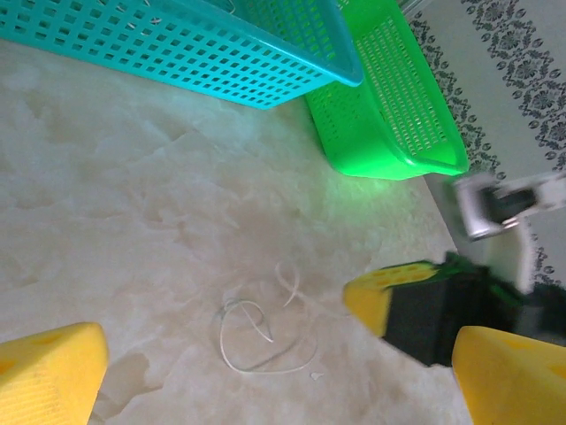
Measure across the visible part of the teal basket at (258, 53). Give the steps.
Actual size ≈ 25.5 cm
Opposite edges: (61, 54), (356, 54)
Size in the image = 356 - 61 = 295 px
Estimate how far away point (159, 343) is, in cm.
22.0
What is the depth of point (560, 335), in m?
0.198
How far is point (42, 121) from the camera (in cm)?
22.4
